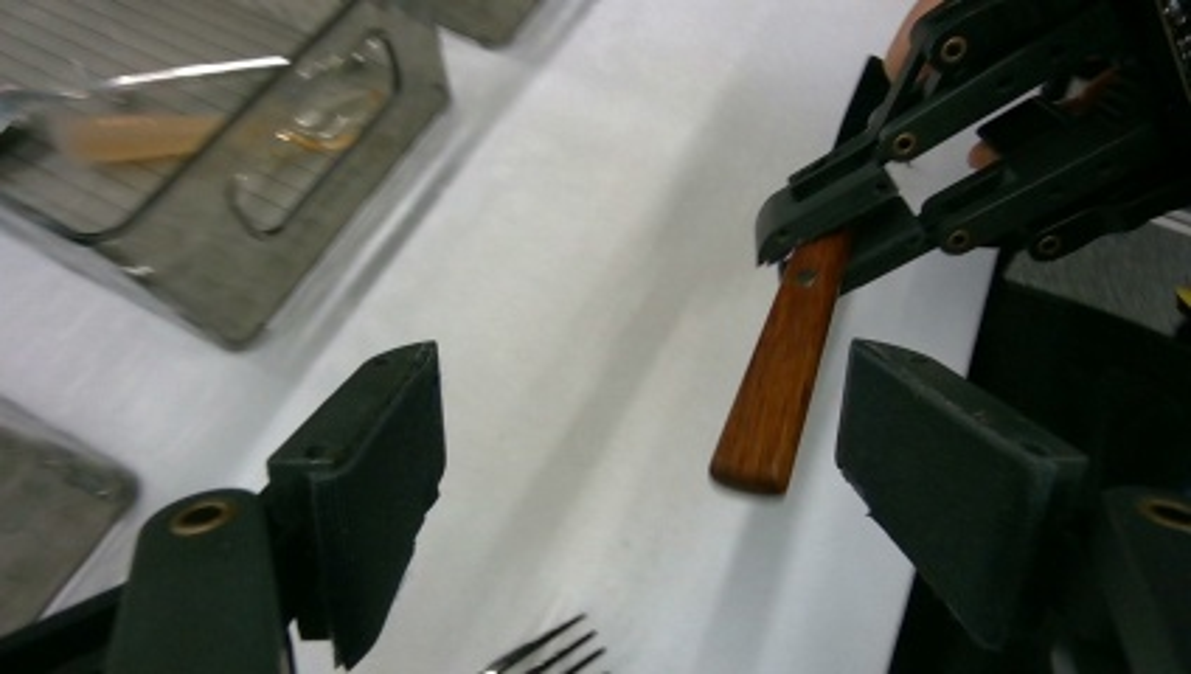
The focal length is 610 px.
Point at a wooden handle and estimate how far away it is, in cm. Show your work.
Location: (768, 417)
Endpoints: (755, 348), (817, 369)
Apparent span = √((817 − 755)² + (369 − 348)²) = 65 px
Physical span ≈ 1.5 cm
Depth = focal length × physical span ÷ apparent span = 610 × 1.5 ÷ 65 = 14.1 cm
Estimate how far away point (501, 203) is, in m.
0.258
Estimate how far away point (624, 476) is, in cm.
21.2
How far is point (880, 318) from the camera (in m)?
0.241
